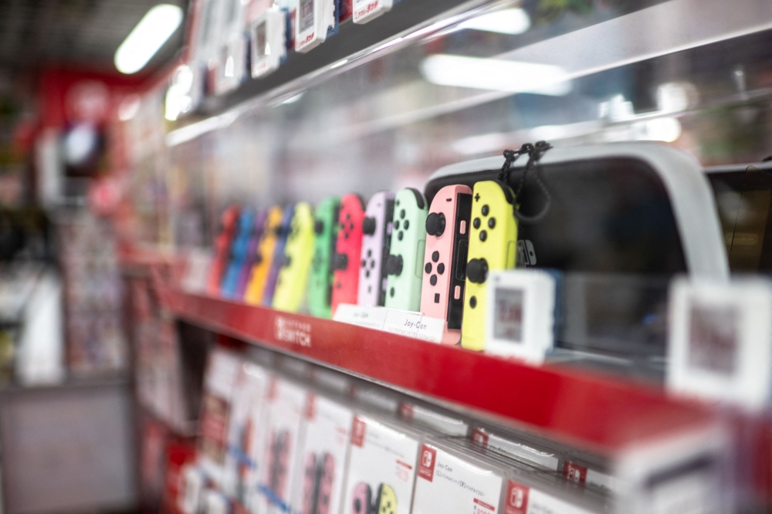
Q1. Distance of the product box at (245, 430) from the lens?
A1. around 91.8 centimeters

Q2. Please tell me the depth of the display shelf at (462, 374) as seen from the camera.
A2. around 52.1 centimeters

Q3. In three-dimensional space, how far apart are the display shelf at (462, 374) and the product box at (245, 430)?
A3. around 45.0 centimeters

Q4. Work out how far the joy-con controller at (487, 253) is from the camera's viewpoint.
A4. around 57.2 centimeters

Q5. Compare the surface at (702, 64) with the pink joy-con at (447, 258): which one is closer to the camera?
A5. the pink joy-con at (447, 258)

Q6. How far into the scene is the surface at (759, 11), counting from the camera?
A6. around 66.5 centimeters

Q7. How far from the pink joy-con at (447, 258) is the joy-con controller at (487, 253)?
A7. around 3.8 centimeters

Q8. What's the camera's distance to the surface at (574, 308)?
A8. around 55.1 centimeters

